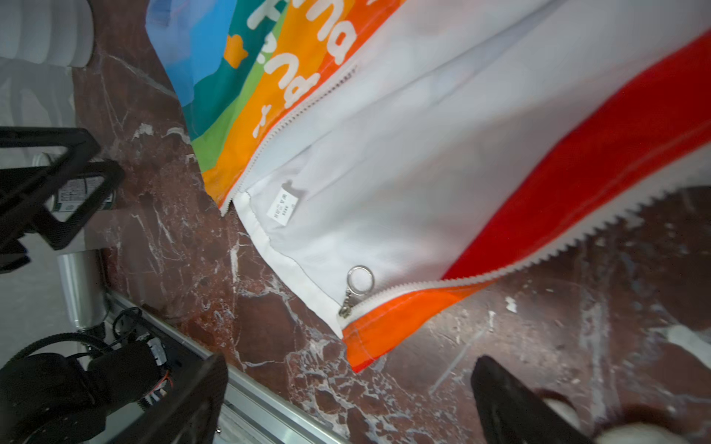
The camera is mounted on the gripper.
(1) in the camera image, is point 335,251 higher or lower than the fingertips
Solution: higher
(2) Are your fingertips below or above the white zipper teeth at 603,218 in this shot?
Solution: below
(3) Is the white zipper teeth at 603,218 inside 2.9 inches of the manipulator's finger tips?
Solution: no
